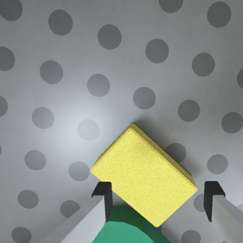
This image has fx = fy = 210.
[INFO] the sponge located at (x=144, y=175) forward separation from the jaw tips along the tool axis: 66 mm
